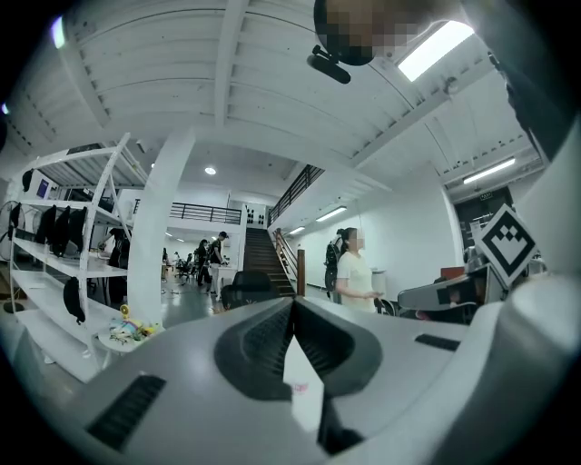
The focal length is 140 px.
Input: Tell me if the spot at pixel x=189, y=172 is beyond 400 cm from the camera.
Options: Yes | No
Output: Yes
